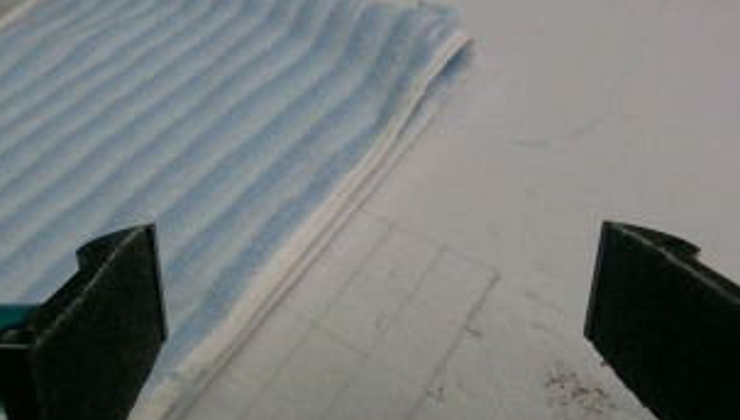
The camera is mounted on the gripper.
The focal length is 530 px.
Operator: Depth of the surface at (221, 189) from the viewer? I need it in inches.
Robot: About 7.9 in from the camera.
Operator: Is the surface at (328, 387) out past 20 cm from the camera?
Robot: No
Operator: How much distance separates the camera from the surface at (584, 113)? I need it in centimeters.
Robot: Estimated at 22.7 cm.
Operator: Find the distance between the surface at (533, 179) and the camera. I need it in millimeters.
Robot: The camera is 203 mm from the surface at (533, 179).
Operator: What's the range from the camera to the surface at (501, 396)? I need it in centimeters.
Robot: Estimated at 14.7 cm.
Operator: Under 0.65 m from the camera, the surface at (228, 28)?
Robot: Yes
